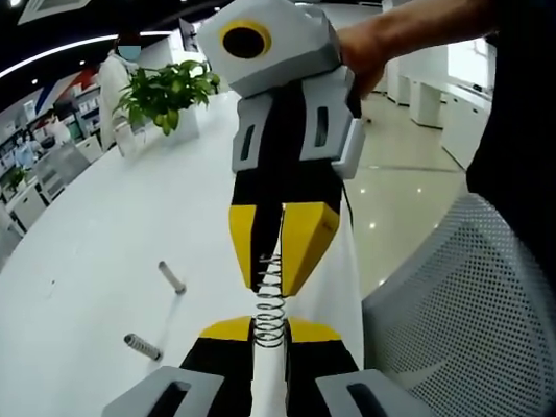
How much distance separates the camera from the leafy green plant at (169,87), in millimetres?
576 mm, roughly.
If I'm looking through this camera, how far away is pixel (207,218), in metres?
Close to 0.376 m.
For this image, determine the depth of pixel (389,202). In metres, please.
Approximately 1.575 m.
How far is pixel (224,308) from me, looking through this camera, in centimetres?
24.0 cm from the camera.
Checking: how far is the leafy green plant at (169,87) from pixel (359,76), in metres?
Close to 0.661 m.
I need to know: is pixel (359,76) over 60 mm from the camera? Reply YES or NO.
YES.
